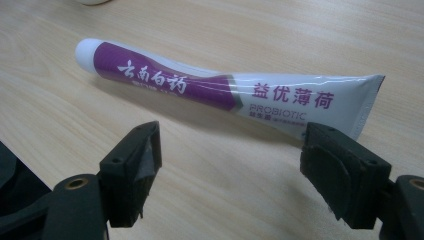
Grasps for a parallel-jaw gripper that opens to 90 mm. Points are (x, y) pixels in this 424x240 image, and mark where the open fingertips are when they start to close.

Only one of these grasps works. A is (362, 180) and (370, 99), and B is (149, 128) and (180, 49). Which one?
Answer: B

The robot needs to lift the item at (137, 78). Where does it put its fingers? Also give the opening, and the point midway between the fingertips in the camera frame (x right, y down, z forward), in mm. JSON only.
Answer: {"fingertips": [[184, 125], [208, 70]], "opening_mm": 45, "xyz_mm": [-10, -16, 148]}

